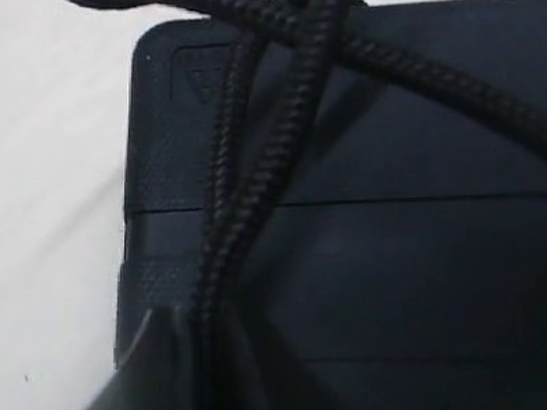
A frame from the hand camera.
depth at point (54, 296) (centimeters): 22.4
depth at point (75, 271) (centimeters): 22.7
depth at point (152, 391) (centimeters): 8.5
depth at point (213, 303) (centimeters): 11.6
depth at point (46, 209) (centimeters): 23.7
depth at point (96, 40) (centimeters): 26.5
